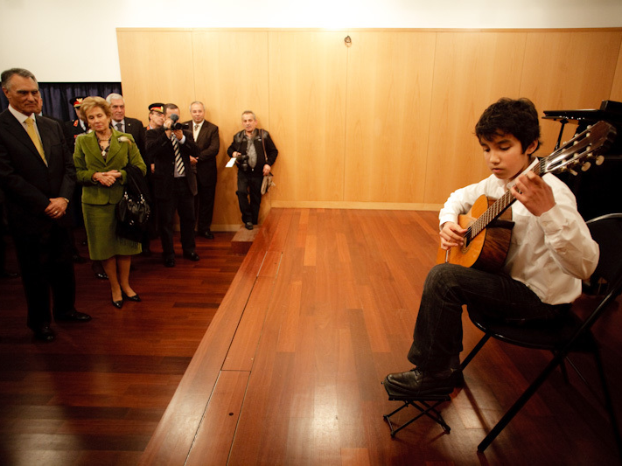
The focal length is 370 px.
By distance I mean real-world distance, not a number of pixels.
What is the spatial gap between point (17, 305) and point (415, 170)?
4.72 metres

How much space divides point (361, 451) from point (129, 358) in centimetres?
188

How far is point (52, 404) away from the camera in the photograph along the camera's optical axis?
6.95 ft

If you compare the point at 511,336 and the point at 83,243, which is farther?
the point at 83,243

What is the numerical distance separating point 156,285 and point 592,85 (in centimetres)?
585

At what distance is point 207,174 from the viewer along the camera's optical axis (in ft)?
16.8

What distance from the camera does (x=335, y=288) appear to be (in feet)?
9.02

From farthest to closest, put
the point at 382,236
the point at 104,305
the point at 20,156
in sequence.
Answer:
the point at 382,236, the point at 104,305, the point at 20,156

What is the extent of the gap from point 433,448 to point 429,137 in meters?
4.43

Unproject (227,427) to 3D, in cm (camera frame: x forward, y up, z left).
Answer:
(149, -78, 33)

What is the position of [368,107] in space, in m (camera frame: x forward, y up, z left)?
(5.05, 1.71, -0.80)

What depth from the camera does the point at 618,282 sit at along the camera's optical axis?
1.18 metres

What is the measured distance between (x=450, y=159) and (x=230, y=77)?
3.25m

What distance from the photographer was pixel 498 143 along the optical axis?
1397 millimetres

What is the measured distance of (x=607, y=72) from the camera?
470cm

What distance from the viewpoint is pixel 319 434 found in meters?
1.46

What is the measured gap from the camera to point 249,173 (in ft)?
16.8

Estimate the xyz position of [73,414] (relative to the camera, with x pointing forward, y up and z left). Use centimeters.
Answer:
(204, -99, 130)

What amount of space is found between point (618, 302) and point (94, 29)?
6697mm

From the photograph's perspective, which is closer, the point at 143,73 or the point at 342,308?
the point at 342,308

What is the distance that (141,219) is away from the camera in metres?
2.93

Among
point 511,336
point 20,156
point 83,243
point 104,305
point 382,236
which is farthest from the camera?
point 83,243
